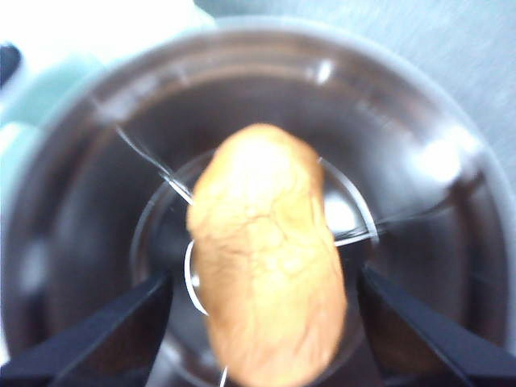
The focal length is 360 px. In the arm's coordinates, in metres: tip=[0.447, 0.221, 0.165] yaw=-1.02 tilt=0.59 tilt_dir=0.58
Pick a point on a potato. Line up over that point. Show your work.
Potato: pixel (270, 293)
Where the gripper would land: (267, 279)
Gap right in the image ≈ 0.001 m
Gap up in the image ≈ -0.004 m
Image right, in the arm's axes = (cos(yaw), sin(yaw)) = (cos(-1.02), sin(-1.02)) = (0.523, -0.852)
Image up, in the arm's axes = (-sin(yaw), cos(yaw)) = (0.852, 0.523)
Move = gap right × image right + gap up × image up = 0.001 × (0.523, -0.852) + (-0.004) × (0.852, 0.523) = (-0.003, -0.003) m
New position = tip + move = (0.447, 0.221) + (-0.003, -0.003) = (0.444, 0.218) m
Length of the move = √((-0.003)² + (-0.003)²) = 0.004 m
Lined up before moving (within 0.02 m)? 0.004 < 0.02, so yes
